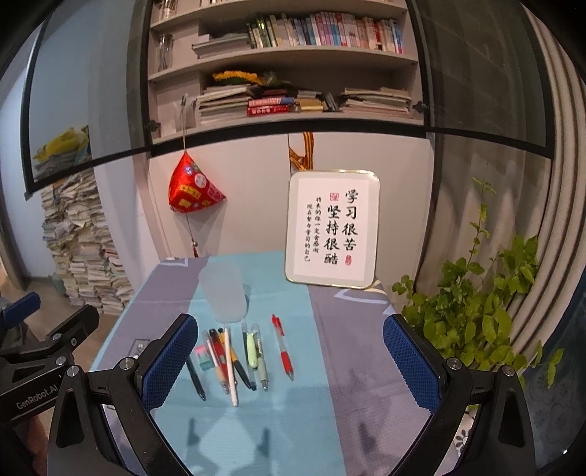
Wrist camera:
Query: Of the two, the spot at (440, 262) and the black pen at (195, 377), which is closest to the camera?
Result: The black pen at (195, 377).
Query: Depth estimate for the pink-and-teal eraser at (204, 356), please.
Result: Approximately 0.313 metres.
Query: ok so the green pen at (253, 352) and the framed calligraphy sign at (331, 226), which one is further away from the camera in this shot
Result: The framed calligraphy sign.
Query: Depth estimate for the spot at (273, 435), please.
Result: Approximately 0.207 metres.
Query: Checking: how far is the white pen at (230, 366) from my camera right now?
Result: Approximately 0.295 metres.
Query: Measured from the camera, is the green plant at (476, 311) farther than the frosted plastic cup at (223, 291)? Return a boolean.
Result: True
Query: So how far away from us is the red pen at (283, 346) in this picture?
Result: Approximately 0.339 metres.
